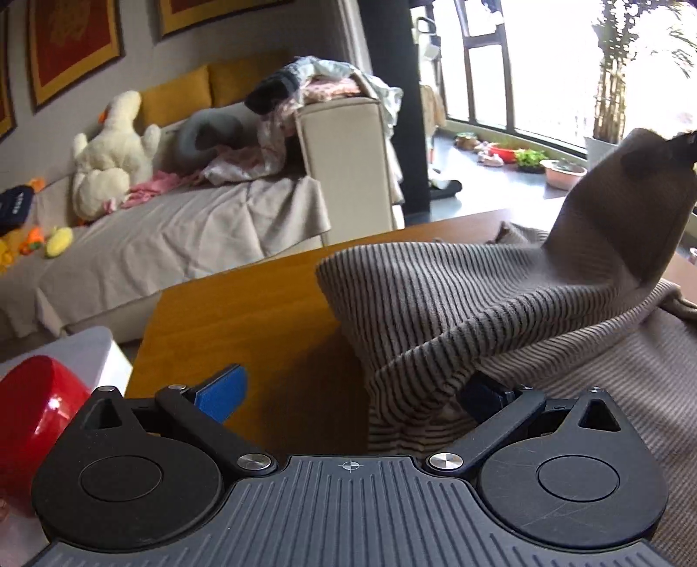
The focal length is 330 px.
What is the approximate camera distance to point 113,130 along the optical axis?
104.0 cm

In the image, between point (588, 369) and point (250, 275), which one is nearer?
point (588, 369)

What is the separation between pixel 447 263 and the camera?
0.180 metres

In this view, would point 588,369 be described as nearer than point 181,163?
Yes

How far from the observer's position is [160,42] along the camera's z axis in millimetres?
1093

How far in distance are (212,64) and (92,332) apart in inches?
55.22

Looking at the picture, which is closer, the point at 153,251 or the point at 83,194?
the point at 153,251

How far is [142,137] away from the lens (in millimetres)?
1088

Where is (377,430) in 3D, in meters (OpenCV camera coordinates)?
(0.012, 0.063, 0.135)

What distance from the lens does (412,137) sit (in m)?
1.372

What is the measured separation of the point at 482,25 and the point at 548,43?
886mm

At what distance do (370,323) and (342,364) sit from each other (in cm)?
6.4

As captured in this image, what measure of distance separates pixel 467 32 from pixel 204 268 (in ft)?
11.382

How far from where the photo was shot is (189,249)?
2.873ft

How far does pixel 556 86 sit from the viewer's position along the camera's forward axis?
1.801m

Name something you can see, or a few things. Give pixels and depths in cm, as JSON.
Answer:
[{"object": "striped grey sweater", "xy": [458, 297], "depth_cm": 15.8}, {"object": "wooden table", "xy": [244, 305], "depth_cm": 28.5}]

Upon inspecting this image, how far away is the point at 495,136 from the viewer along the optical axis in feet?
8.801

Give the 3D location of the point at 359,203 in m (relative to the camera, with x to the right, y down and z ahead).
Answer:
(0.032, -0.253, 0.946)
